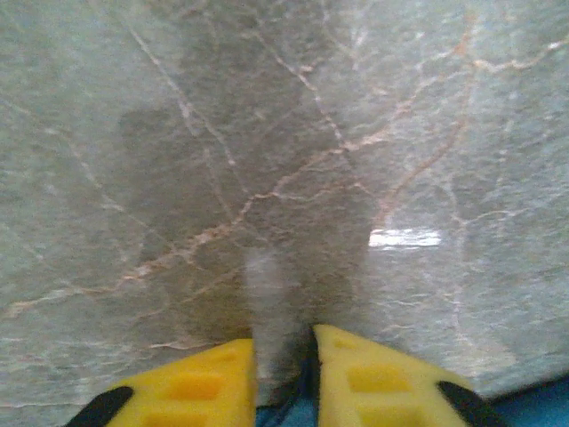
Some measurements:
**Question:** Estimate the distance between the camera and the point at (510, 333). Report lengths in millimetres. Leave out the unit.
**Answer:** 99

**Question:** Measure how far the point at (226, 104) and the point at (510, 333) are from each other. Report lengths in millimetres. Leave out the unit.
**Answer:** 100

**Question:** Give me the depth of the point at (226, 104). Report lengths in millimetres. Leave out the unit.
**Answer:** 60

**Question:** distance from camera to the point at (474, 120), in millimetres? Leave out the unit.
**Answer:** 65

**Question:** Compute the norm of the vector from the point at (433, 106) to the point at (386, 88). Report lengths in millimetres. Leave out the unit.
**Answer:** 10

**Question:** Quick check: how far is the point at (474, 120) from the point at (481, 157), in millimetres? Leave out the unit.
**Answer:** 8

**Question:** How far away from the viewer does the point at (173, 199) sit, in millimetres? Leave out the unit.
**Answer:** 68

